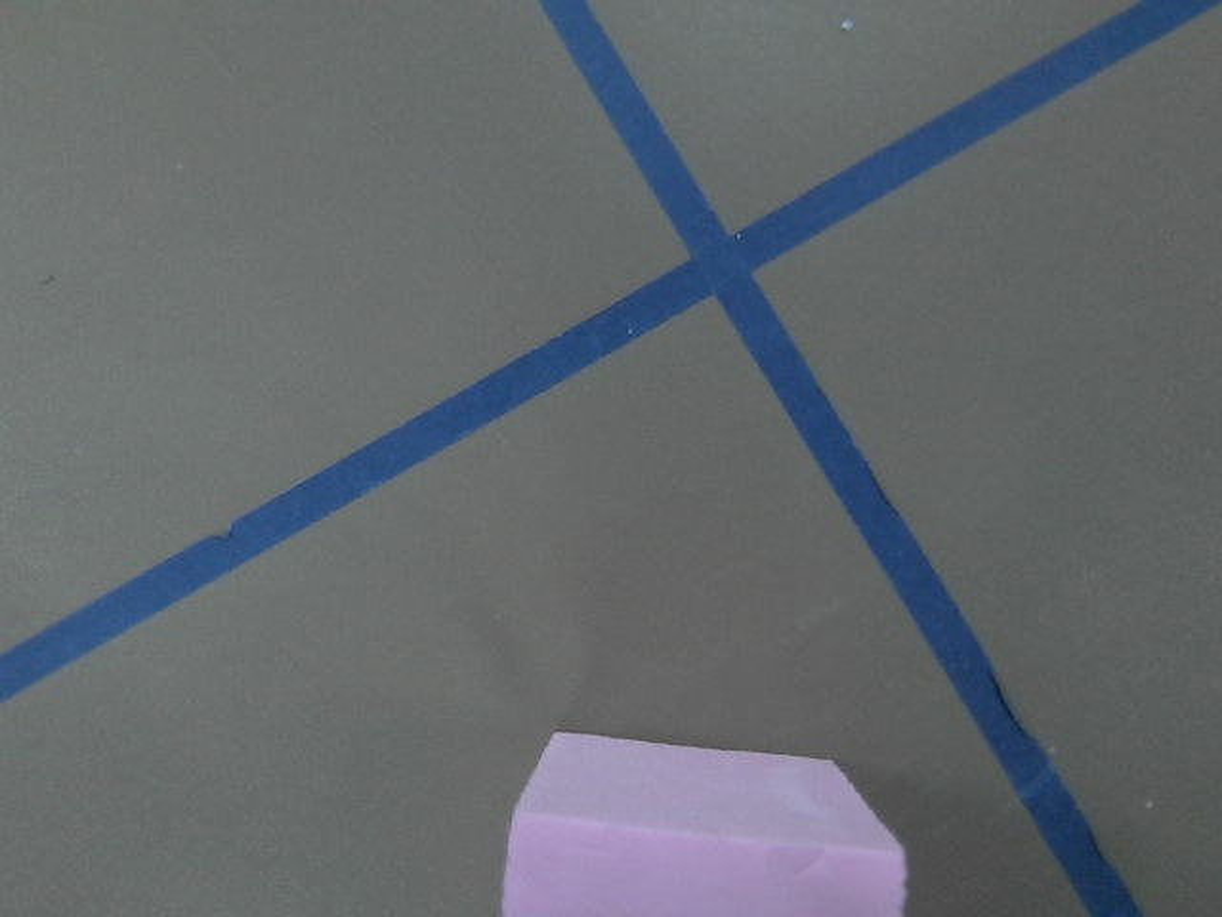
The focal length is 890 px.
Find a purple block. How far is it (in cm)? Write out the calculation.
Pixel: (631, 830)
Edges: (512, 825), (883, 825)
Apparent size = 883 - 512 = 371 px
Real size ≈ 6.3 cm
Depth = focal length · real size / apparent size = 890 · 6.3 / 371 = 15.1 cm
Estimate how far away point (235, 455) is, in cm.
21.3
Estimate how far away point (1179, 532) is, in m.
0.204
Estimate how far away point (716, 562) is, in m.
0.207
